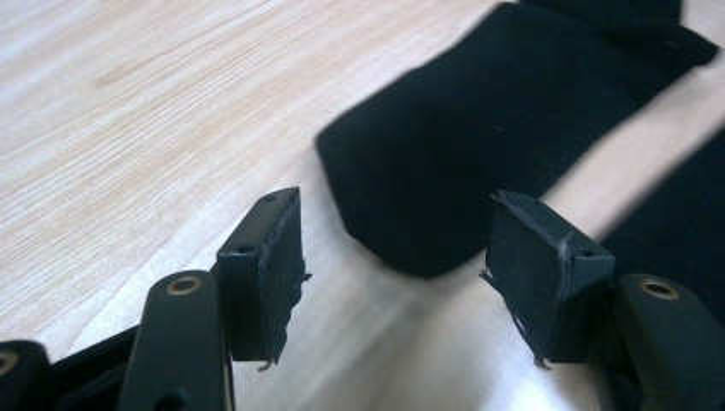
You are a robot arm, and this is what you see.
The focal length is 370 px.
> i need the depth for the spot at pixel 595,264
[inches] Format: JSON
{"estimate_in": 3}
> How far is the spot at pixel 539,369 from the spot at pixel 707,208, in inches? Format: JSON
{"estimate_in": 3}
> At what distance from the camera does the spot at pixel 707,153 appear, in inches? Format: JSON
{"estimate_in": 6}
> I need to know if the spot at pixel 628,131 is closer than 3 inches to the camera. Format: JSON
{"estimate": false}
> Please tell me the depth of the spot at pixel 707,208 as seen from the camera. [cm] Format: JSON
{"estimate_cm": 13}
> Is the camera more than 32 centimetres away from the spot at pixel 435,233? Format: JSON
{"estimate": false}
